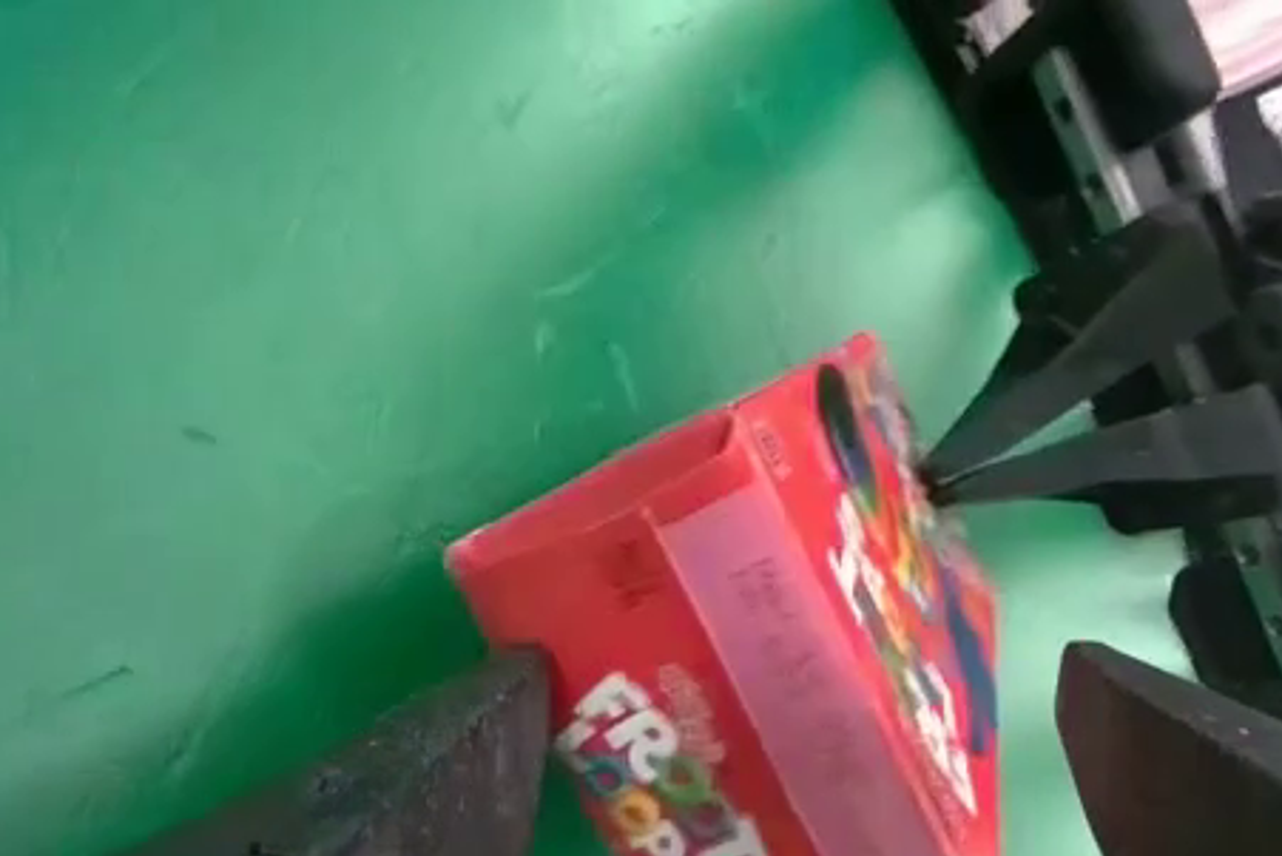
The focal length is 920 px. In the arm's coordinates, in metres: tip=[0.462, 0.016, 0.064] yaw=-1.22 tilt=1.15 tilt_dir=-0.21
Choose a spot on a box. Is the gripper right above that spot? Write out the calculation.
Box: at (746, 587)
Spot straight below the gripper: (809, 680)
Error right in the picture ≈ -0.013 m
Error up in the picture ≈ 0.007 m
Picture right, in the arm's axes = (cos(yaw), sin(yaw)) = (cos(-1.22), sin(-1.22)) = (0.344, -0.939)
Picture up, in the arm's axes = (-sin(yaw), cos(yaw)) = (0.939, 0.344)
Move = error right × picture right + error up × picture up = -0.013 × (0.344, -0.939) + 0.007 × (0.939, 0.344) = (0.002, 0.015) m
Goal = tip + move = (0.462, 0.016) + (0.002, 0.015) = (0.464, 0.031) m
Distance to move = √(0.002² + 0.015²) = 0.015 m
Lined up (within 0.02 m)? 0.015 < 0.02, so yes
